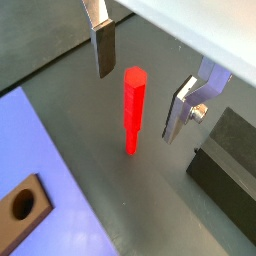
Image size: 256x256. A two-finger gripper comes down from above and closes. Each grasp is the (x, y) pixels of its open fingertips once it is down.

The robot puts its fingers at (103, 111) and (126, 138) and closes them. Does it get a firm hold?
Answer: No

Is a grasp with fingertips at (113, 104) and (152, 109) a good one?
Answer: Yes

